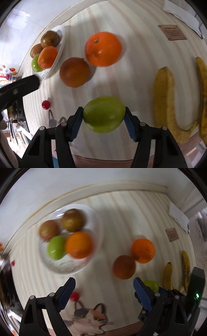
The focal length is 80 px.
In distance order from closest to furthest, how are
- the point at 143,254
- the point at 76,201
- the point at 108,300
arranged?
the point at 143,254 < the point at 108,300 < the point at 76,201

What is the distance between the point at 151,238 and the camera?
8.78 inches

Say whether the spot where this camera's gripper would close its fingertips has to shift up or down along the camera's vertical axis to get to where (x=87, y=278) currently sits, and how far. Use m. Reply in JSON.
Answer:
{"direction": "down", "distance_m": 0.028}

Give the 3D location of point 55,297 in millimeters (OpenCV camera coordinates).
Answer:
(-50, 43, 61)

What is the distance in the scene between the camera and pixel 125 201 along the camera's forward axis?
0.24 m

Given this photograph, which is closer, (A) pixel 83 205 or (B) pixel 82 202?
(A) pixel 83 205

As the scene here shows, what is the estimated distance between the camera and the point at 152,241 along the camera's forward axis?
222 mm

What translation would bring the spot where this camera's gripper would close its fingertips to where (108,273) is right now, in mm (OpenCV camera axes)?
(12, 12, 84)

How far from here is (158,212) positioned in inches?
9.26

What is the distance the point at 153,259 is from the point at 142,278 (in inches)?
2.65

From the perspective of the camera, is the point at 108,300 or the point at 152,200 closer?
the point at 108,300

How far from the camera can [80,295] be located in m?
0.21

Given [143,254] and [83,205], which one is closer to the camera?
[143,254]

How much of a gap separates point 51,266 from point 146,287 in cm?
24.1

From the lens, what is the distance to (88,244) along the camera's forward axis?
0.590 ft

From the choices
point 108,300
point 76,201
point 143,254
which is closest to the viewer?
point 143,254

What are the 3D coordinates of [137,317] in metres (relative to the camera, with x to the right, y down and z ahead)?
(0.115, 0.216, 0.194)

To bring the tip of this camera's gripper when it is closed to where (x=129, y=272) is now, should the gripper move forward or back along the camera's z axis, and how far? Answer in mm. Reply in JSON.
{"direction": "forward", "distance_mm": 34}

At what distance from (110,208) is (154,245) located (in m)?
0.19

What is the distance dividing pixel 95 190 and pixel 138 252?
0.854ft

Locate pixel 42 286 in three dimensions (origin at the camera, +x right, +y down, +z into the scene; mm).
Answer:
(-230, 115, 213)

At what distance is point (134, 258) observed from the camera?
19.2cm

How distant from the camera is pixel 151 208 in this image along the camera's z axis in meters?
0.24

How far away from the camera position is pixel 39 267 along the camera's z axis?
0.22 m

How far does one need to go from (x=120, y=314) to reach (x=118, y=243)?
224 millimetres

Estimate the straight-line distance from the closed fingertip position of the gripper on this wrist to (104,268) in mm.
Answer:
86

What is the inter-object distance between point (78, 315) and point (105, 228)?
298 mm
